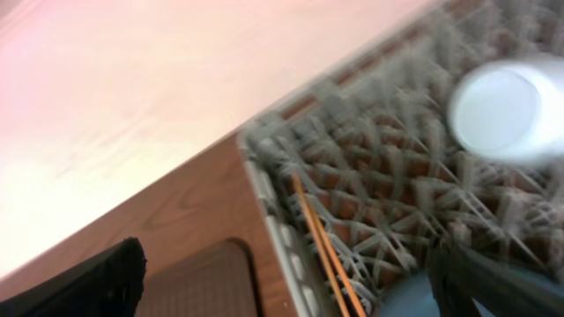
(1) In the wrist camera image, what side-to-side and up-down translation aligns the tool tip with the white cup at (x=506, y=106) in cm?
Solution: 21.9 to the right / 0.2 up
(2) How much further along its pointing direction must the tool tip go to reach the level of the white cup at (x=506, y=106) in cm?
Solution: 20.0
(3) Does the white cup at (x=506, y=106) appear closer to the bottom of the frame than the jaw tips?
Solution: no
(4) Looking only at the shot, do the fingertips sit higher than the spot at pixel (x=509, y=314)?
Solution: yes
